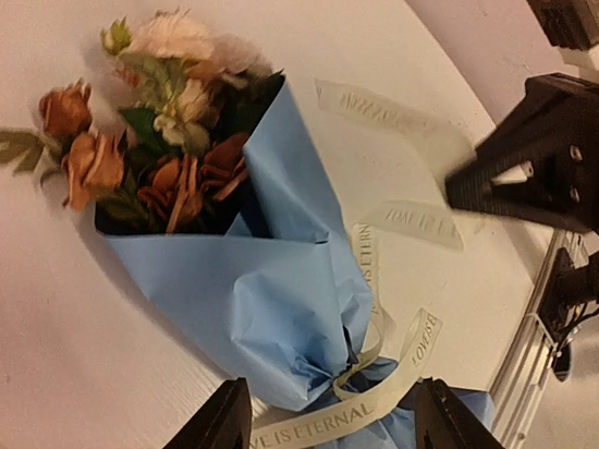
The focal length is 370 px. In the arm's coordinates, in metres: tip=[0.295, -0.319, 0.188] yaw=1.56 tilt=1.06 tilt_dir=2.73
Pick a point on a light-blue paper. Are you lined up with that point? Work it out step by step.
Light-blue paper: pixel (273, 306)
Spot straight below the gripper: (189, 381)
Offset right in the image ≈ 0.022 m
Offset up in the image ≈ 0.045 m
Image right, in the arm's axes = (cos(yaw), sin(yaw)) = (cos(1.56), sin(1.56)) = (0.011, 1.000)
Image up, in the arm's axes = (-sin(yaw), cos(yaw)) = (-1.000, 0.011)
Move = offset right * image right + offset up * image up = 0.022 * (0.011, 1.000) + 0.045 * (-1.000, 0.011) = (-0.045, 0.022) m
New position = tip + move = (0.295, -0.319) + (-0.045, 0.022) = (0.250, -0.297) m
Length of the move = sqrt((-0.045)^2 + 0.022^2) = 0.050 m
Lined up (within 0.02 m)? 0.050 >= 0.02, so no
